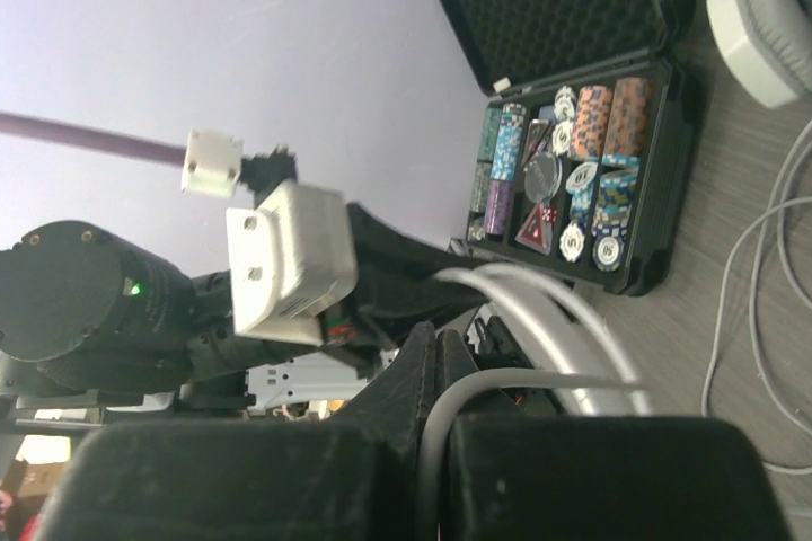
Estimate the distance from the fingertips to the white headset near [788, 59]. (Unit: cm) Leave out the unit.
29
